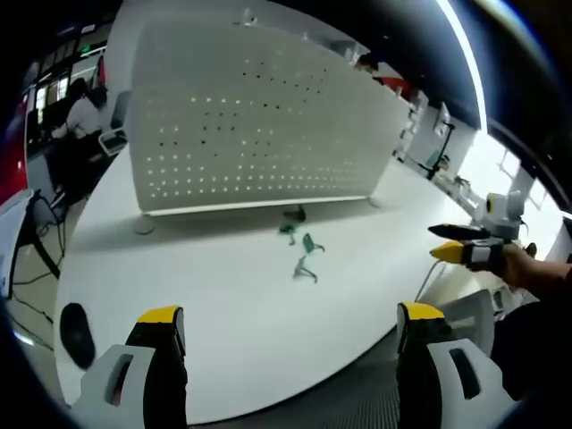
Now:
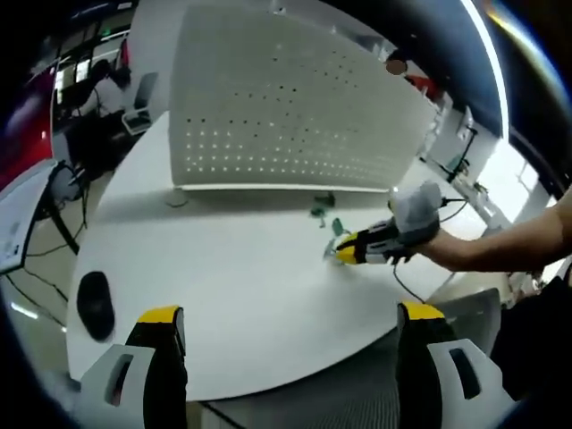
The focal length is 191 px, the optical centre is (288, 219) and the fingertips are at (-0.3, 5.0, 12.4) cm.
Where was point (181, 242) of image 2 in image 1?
[150, 270]
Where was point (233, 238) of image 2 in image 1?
[200, 263]
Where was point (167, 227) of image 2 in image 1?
[137, 255]
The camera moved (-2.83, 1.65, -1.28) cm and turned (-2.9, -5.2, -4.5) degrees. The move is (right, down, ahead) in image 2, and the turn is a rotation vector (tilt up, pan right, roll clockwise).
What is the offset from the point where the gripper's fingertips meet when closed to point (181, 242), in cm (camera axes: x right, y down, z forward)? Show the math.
Match in image 1: (150, 270)
Lens distortion: too large to triangulate
Depth by eye ≈ 27.3 cm
Right of the camera ≈ -17.4 cm
Down from the camera ≈ 3.8 cm
From the fingertips = (right, down, depth) - fingertips = (-17.4, 3.8, 27.3) - (-0.3, 5.0, 12.4) = (-17.1, -1.2, 14.9) cm
Is that point where the fingertips would close? no
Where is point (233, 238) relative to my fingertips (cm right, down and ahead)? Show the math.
Match in image 1: (200, 263)
Lens distortion: too large to triangulate
Depth by eye ≈ 31.1 cm
Right of the camera ≈ -9.3 cm
Down from the camera ≈ 3.2 cm
From the fingertips = (right, down, depth) - fingertips = (-9.3, 3.2, 31.1) - (-0.3, 5.0, 12.4) = (-9.0, -1.8, 18.7) cm
Is that point where the fingertips would close? no
